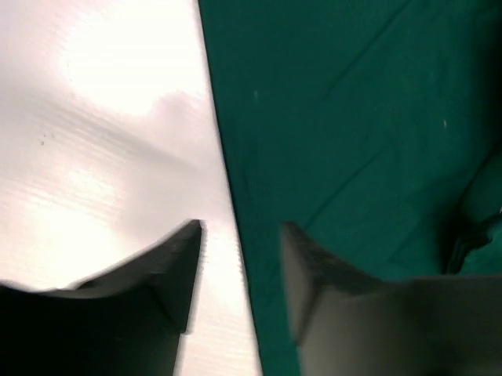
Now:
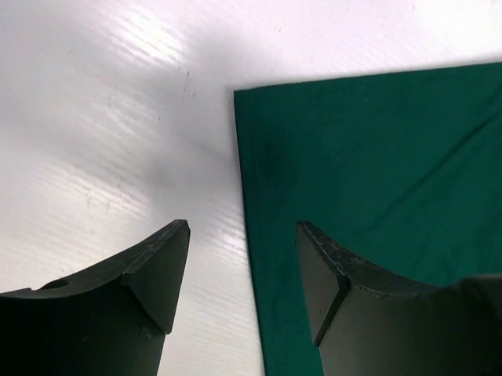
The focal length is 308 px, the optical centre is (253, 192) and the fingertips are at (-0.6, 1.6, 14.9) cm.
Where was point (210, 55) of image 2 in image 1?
out of view
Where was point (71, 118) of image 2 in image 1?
out of view
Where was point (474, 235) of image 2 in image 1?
[412, 112]
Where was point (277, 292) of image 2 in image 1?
[246, 162]
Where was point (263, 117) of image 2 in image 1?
out of view
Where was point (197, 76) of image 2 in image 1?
out of view
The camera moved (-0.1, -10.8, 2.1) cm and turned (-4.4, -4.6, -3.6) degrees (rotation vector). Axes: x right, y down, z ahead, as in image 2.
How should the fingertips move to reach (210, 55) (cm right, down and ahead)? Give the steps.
Match in image 1: out of view, so can't triangulate
Estimated depth ≈ 15.5 cm
Right of the camera = (x - centre x) · depth / focal length = (210 - 253) · 15.5 / 308 = -2.2 cm
Down from the camera = (y - centre y) · depth / focal length = (55 - 192) · 15.5 / 308 = -6.9 cm
From the fingertips = (right, down, depth) - fingertips = (-2.2, -6.9, 15.5) - (-0.6, 1.6, 14.9) = (-1.6, -8.5, 0.6) cm
Is that point where the fingertips would close? no
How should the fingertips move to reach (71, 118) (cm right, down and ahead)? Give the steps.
Match in image 1: out of view, so can't triangulate
Estimated depth ≈ 15.3 cm
Right of the camera = (x - centre x) · depth / focal length = (71 - 253) · 15.3 / 308 = -9.0 cm
Down from the camera = (y - centre y) · depth / focal length = (118 - 192) · 15.3 / 308 = -3.7 cm
From the fingertips = (right, down, depth) - fingertips = (-9.0, -3.7, 15.3) - (-0.6, 1.6, 14.9) = (-8.4, -5.3, 0.4) cm
Is that point where the fingertips would close? no
